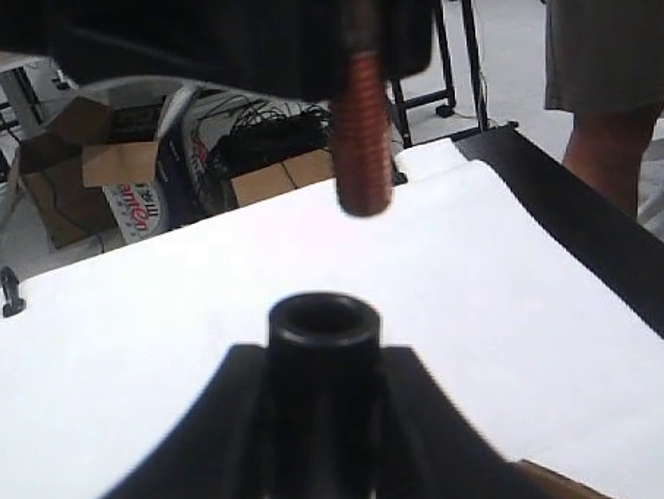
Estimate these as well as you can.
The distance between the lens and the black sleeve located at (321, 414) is 10.5 cm.
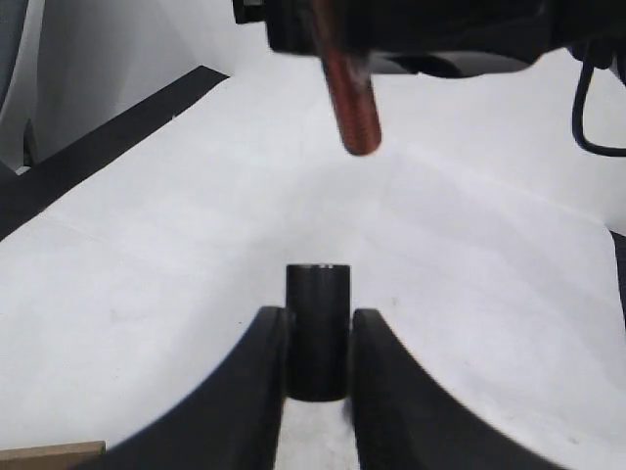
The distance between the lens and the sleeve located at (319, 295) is 11.3 cm.
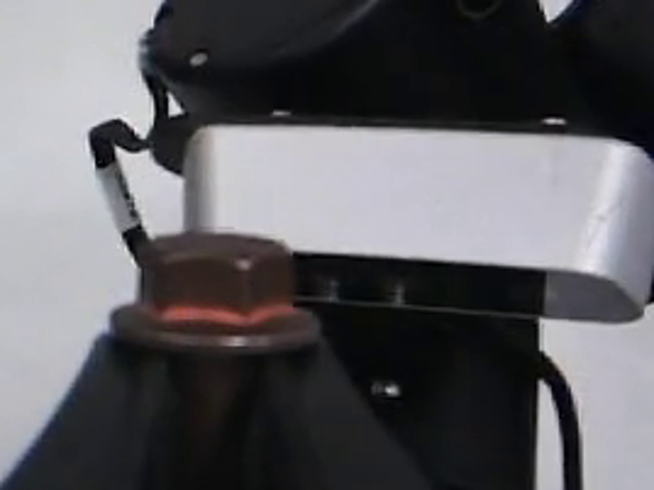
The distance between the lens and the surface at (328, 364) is 11.1 cm.
